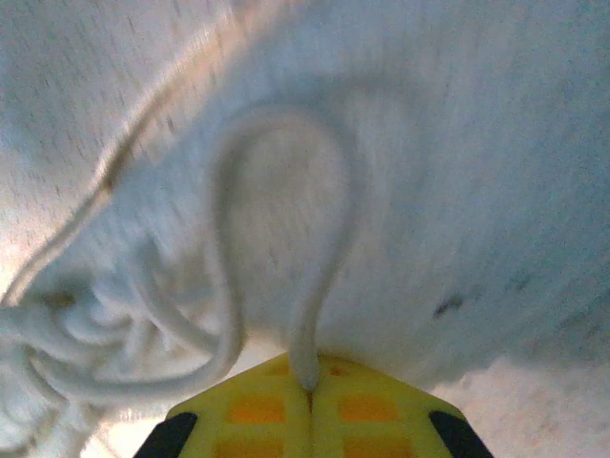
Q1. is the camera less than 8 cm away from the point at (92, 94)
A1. nope

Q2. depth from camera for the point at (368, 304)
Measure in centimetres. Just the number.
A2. 11.1

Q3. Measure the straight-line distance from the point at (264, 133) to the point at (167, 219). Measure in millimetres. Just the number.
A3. 61

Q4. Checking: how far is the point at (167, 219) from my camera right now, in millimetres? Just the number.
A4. 146

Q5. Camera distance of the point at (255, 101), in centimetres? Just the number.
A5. 10.8

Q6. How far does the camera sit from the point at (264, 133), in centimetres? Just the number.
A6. 10.8

